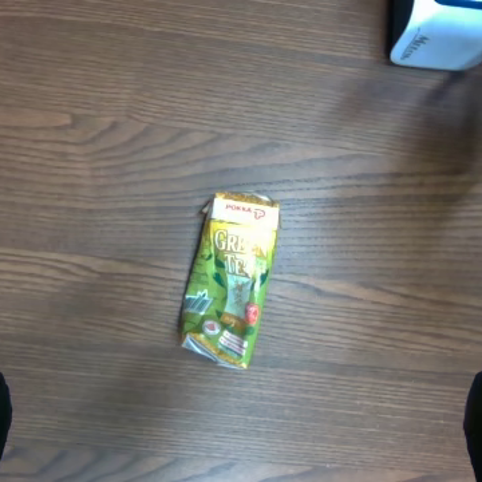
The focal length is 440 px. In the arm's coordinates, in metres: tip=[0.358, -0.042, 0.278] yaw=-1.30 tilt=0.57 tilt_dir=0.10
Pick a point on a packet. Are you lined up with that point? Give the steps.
Packet: at (230, 273)
Spot straight below the gripper: (194, 317)
Gap right in the picture ≈ 0.028 m
Gap up in the picture ≈ 0.036 m
Picture right, in the arm's axes = (cos(yaw), sin(yaw)) = (cos(-1.30), sin(-1.30)) = (0.267, -0.964)
Picture up, in the arm's axes = (-sin(yaw), cos(yaw)) = (0.964, 0.267)
Move = gap right × picture right + gap up × picture up = 0.028 × (0.267, -0.964) + 0.036 × (0.964, 0.267) = (0.042, -0.017) m
Goal = tip + move = (0.358, -0.042) + (0.042, -0.017) = (0.400, -0.059) m
Distance to move = √(0.042² + (-0.017)²) = 0.045 m
Lined up (within 0.02 m)? 0.045 ≥ 0.02, so no
